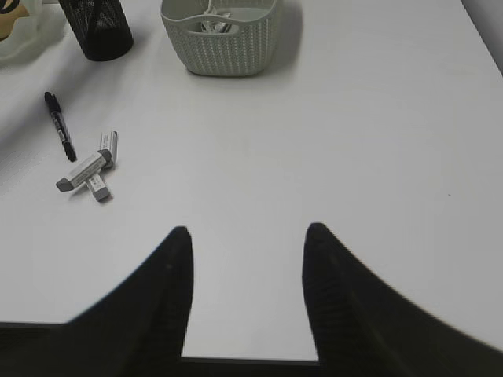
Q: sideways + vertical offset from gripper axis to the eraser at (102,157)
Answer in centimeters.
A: left 15.6 / down 8.7
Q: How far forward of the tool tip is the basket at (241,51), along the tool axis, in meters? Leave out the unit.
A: 0.409
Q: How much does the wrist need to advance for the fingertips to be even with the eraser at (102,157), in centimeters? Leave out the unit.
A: 30.1
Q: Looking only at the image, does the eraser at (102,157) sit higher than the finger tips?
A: yes
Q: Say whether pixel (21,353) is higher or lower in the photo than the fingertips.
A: lower
